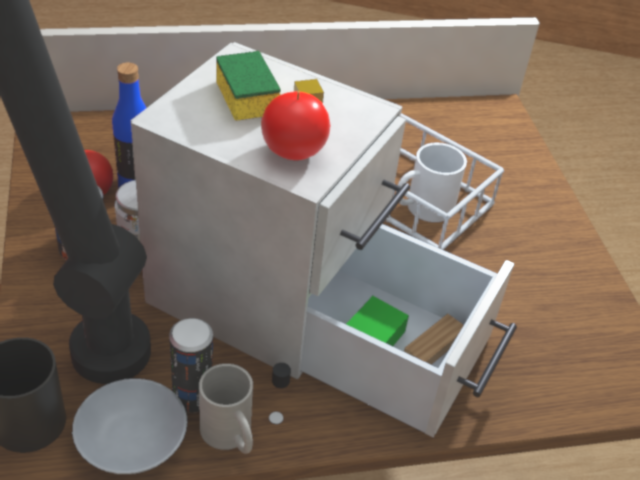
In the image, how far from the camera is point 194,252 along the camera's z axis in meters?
1.173

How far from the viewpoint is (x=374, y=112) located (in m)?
1.139

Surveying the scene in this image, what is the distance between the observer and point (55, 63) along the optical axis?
5.111ft

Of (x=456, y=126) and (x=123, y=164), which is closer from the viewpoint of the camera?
(x=123, y=164)

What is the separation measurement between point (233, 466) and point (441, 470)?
3.879ft

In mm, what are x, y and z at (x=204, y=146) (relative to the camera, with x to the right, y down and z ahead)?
(-137, -111, 1061)

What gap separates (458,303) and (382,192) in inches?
8.48

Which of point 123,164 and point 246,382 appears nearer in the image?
point 246,382

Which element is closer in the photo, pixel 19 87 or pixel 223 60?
pixel 19 87

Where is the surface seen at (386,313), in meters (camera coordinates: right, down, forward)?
(0.094, 0.104, 1.264)

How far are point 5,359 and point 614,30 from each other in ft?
10.300

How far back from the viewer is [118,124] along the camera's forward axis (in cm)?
137.0

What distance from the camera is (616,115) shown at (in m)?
3.372

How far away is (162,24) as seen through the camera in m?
3.573

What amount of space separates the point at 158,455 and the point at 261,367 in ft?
0.640

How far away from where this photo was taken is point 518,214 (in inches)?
59.64

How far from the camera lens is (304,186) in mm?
1023
